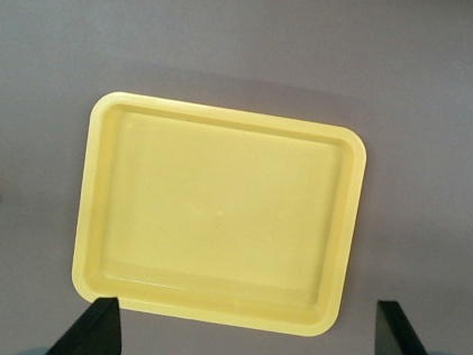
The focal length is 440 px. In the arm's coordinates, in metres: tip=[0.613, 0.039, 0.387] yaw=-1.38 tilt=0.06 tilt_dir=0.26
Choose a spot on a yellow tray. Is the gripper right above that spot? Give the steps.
Yellow tray: pixel (217, 211)
Where the gripper would land: (271, 181)
Gap right in the picture ≈ -0.070 m
Gap up in the picture ≈ -0.039 m
Picture right, in the arm's axes = (cos(yaw), sin(yaw)) = (cos(-1.38), sin(-1.38)) = (0.190, -0.982)
Picture up, in the arm's axes = (-sin(yaw), cos(yaw)) = (0.982, 0.190)
Move = gap right × picture right + gap up × picture up = -0.070 × (0.190, -0.982) + (-0.039) × (0.982, 0.190) = (-0.052, 0.061) m
New position = tip + move = (0.613, 0.039) + (-0.052, 0.061) = (0.561, 0.100) m
Length of the move = √((-0.052)² + 0.061²) = 0.080 m
Lined up (within 0.02 m)? 0.080 ≥ 0.02, so no
